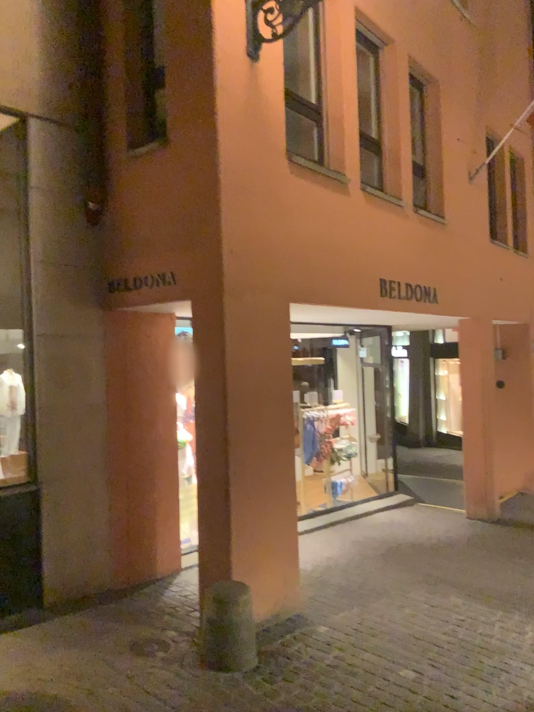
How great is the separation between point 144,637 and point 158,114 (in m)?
3.40

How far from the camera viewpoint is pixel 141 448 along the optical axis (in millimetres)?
4707

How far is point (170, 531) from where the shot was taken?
15.6ft

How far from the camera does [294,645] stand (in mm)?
3559

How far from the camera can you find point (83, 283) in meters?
4.32

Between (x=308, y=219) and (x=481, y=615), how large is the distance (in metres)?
3.10

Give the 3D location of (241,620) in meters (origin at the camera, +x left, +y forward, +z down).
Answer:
(0.13, 3.28, 1.51)

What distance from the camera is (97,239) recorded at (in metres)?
4.33

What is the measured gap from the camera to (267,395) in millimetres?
4090

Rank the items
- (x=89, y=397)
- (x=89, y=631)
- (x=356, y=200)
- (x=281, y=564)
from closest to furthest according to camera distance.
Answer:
1. (x=89, y=631)
2. (x=281, y=564)
3. (x=89, y=397)
4. (x=356, y=200)

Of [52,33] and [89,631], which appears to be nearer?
[89,631]

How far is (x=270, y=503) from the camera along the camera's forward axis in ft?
13.3

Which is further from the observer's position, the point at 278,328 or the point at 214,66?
the point at 278,328

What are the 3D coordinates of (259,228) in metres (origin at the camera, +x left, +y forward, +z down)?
(0.05, 4.11, -0.83)

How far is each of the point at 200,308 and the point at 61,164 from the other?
155cm

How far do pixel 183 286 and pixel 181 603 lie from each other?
2.17 metres

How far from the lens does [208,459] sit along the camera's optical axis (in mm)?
3701

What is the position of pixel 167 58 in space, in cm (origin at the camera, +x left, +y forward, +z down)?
(64, 381, -186)

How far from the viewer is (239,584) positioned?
3459 millimetres

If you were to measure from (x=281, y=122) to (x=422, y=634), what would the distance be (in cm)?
363

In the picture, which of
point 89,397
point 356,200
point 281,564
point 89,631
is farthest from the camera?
point 356,200

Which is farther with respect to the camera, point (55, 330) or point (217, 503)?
point (55, 330)

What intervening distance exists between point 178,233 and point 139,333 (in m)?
1.21
